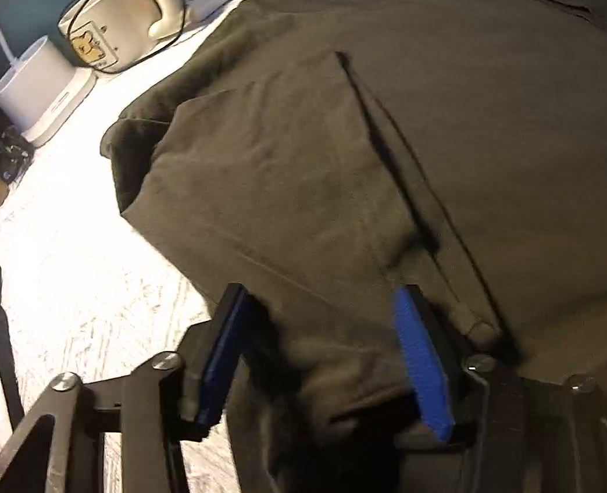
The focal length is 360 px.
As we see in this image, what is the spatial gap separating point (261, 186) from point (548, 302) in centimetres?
13.5

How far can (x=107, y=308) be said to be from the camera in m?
0.175

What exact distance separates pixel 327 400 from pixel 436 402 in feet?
0.166

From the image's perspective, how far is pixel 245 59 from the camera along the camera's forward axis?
0.216 m

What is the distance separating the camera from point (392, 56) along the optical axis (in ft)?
0.595

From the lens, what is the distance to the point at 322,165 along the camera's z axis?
159 mm

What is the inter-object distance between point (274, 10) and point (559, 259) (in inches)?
10.13

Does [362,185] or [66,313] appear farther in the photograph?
[66,313]

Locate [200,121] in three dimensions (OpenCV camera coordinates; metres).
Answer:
(-0.062, -0.073, 0.198)

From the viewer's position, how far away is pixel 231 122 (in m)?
0.193

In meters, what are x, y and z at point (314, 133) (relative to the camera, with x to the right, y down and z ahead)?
(0.005, -0.055, 0.168)

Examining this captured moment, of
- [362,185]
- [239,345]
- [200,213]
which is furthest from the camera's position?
[200,213]

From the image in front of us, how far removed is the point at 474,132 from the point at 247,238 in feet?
0.378

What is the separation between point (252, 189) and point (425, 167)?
81mm

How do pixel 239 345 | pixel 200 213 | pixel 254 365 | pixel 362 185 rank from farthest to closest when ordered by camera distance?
1. pixel 200 213
2. pixel 362 185
3. pixel 254 365
4. pixel 239 345

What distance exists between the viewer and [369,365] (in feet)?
0.374

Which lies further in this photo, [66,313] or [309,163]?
[66,313]

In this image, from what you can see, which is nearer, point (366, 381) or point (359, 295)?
point (366, 381)

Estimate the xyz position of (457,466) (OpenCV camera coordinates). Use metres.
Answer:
(0.051, 0.078, 0.098)

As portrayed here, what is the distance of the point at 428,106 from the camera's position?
160 millimetres

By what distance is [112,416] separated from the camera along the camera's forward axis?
6.8 centimetres

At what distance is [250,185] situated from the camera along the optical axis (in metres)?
0.169

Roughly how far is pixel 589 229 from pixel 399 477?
12.1 centimetres
